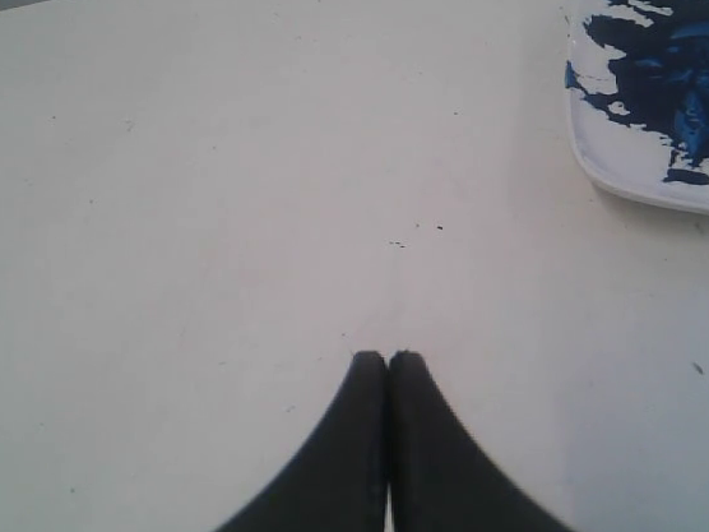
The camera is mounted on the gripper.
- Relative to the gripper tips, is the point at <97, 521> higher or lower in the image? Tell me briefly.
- The point at <97, 521> is lower in the image.
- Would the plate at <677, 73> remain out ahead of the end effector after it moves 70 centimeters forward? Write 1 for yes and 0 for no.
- 0
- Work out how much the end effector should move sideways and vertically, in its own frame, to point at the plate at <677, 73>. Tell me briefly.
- You'd move 16.7 centimeters to the right and 2.9 centimeters up.
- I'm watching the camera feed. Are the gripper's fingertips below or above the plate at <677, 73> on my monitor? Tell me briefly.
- In the frame, the gripper's fingertips are below the plate at <677, 73>.
